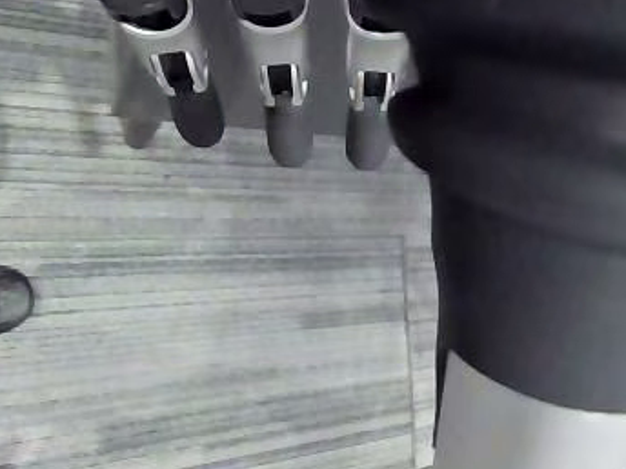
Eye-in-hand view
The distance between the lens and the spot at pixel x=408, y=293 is 0.753 meters.
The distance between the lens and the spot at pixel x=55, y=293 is 0.587 meters.
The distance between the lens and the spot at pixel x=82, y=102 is 0.592 meters.
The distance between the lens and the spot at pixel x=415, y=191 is 0.758 meters.
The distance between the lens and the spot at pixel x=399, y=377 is 0.748 meters.
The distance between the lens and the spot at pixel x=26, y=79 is 0.574 meters.
